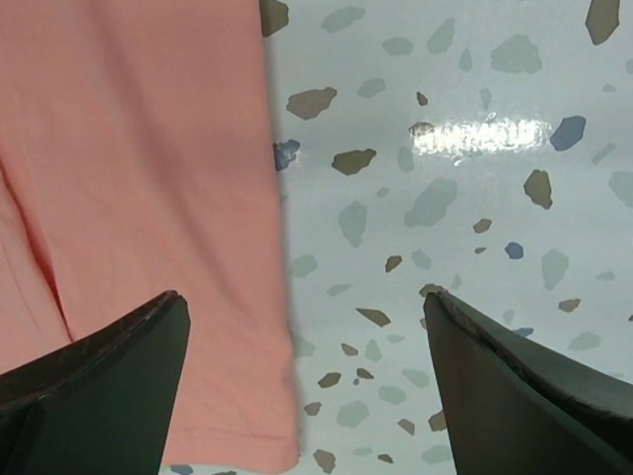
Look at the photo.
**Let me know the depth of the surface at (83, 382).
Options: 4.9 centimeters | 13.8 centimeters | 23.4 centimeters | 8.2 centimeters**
8.2 centimeters

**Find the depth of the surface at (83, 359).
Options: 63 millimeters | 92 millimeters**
92 millimeters

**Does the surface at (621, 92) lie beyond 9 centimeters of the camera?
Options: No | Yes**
Yes

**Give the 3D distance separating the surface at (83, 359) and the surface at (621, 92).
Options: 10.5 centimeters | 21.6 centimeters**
21.6 centimeters

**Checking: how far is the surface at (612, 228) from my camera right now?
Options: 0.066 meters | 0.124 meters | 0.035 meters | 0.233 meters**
0.233 meters

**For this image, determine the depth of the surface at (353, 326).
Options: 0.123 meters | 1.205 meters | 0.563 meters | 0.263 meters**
0.263 meters

